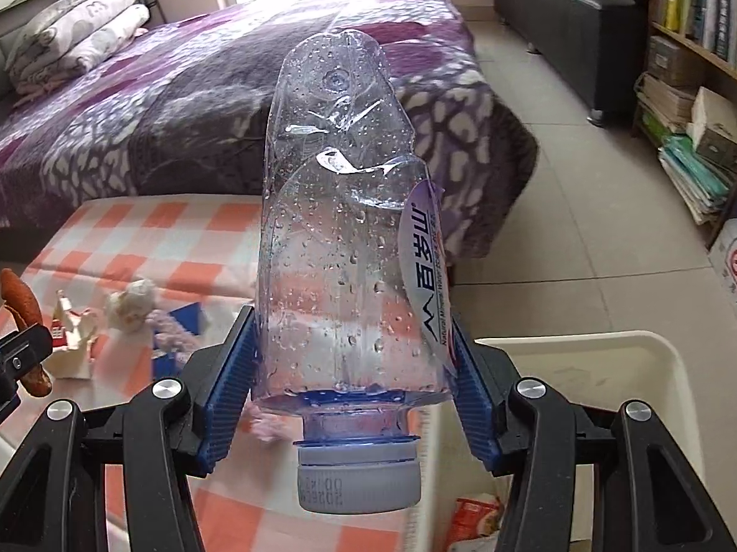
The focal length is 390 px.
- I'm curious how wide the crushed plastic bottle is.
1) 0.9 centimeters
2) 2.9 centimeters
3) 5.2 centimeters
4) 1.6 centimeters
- 3) 5.2 centimeters
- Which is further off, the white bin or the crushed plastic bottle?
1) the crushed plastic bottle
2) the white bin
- 2) the white bin
